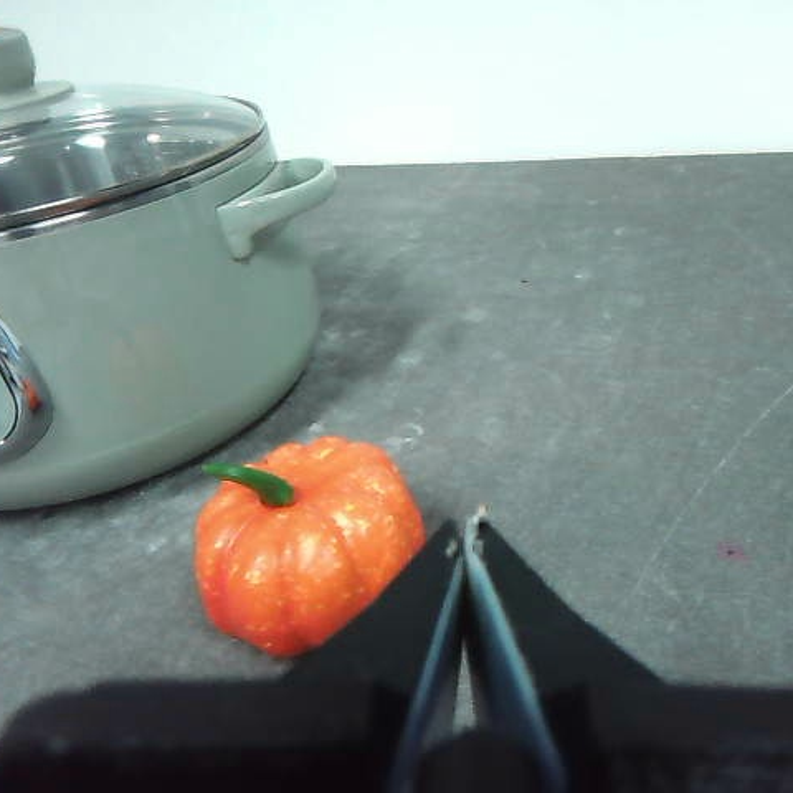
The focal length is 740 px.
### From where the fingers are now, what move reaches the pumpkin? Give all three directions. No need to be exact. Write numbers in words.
five centimetres left, six centimetres down and ten centimetres forward

